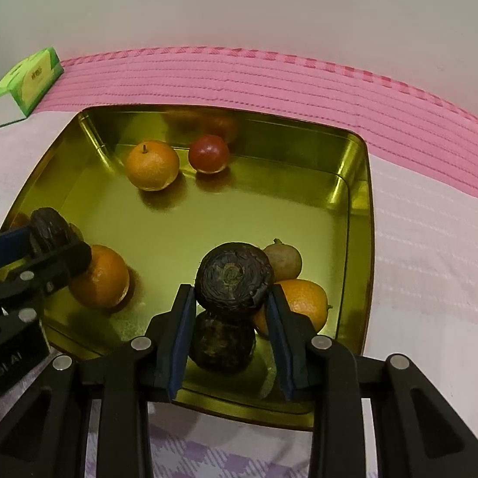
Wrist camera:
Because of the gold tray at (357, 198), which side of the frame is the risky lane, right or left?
right
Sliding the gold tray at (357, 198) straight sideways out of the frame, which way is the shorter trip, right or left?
right
